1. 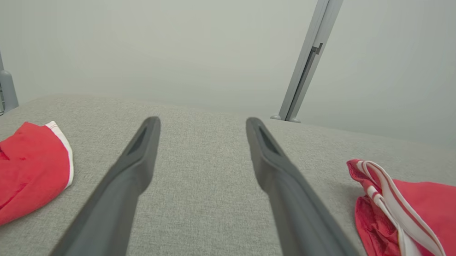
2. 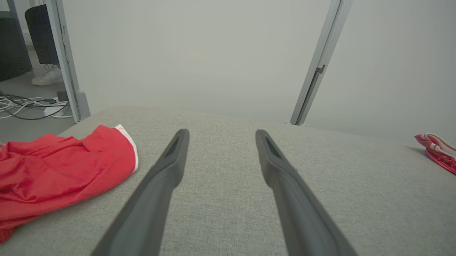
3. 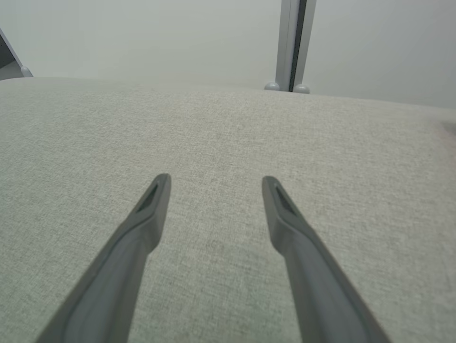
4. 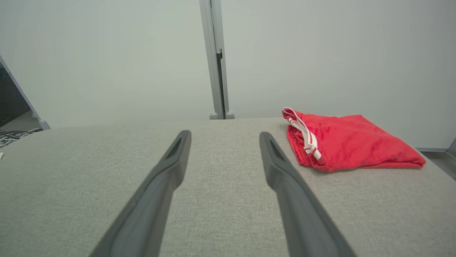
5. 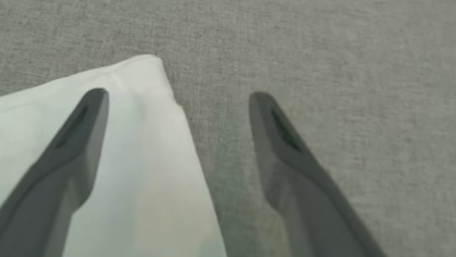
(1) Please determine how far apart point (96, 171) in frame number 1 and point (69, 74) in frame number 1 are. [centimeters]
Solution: My estimate is 63.0 cm.
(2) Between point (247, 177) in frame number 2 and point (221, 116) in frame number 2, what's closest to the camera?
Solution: Point (247, 177) in frame number 2 is the nearer one.
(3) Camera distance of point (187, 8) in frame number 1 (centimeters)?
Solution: Point (187, 8) in frame number 1 sits about 61.8 cm away.
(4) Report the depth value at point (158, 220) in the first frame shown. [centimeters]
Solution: Point (158, 220) in the first frame shown sits about 23.2 cm away.
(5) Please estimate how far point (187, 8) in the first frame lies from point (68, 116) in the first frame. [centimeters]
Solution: Around 44.5 cm, point to point.
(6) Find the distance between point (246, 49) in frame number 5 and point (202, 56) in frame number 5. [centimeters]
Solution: I get 1.8 cm.
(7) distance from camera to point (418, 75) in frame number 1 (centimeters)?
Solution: Roughly 74.3 cm from the viewpoint.
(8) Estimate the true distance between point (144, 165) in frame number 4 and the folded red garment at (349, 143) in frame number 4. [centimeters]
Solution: Roughly 37.7 cm.
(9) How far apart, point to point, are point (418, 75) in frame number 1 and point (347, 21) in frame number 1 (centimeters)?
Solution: It's about 31.1 cm.
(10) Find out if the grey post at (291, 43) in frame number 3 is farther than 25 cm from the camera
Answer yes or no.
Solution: Yes.
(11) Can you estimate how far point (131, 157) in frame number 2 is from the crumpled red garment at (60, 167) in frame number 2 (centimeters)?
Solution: Best guess: 8.7 cm.
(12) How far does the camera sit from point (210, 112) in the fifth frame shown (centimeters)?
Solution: Its depth is about 12.9 cm.
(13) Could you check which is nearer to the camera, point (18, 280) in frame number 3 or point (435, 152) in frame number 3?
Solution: Point (18, 280) in frame number 3, by the look of it.
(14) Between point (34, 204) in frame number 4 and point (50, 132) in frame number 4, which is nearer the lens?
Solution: Point (34, 204) in frame number 4 is the nearer one.
